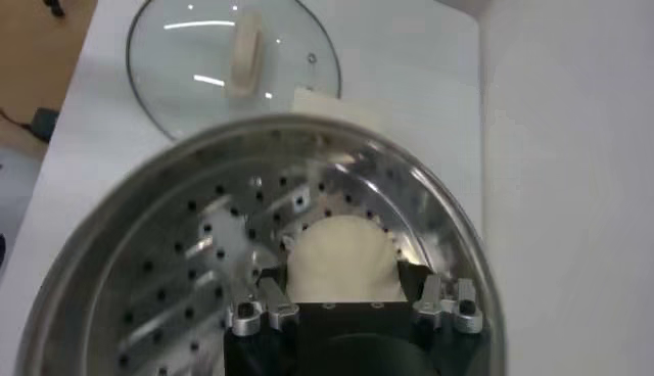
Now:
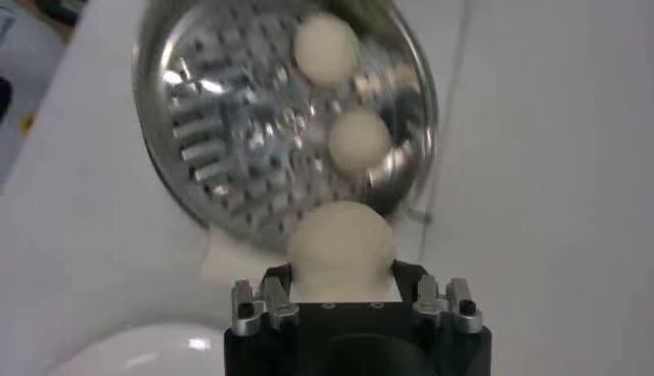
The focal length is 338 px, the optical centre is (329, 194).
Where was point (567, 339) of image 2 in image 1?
out of view
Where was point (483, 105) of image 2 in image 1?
[530, 189]
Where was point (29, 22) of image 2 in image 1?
[19, 165]
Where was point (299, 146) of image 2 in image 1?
hidden
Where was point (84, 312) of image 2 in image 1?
out of view
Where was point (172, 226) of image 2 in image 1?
out of view
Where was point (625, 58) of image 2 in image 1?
out of view
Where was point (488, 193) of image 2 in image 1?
[567, 315]
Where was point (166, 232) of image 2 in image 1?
out of view
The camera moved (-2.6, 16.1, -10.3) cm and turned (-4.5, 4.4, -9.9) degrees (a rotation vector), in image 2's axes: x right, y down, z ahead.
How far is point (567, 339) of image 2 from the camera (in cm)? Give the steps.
Same point in image 1: out of view, so can't triangulate
Estimated depth ~ 37.0 cm
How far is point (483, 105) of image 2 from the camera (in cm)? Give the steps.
Same point in image 1: (530, 189)
Lens distortion: small
Without the rotation = (530, 189) rotated by (4.5, -4.4, 9.9) degrees = (497, 194)
Disparity in y = 194 - 105 = 89 px
Pixels from centre = 194 - 194 = 0 px
Depth = (focal length * move down - pixels from centre * move ahead) / disparity = (338 * 16.1 - 0 * (-10.3)) / 89 = (5441.8 - 0) / 89 = 5441.8 / 89 = 61.1 cm
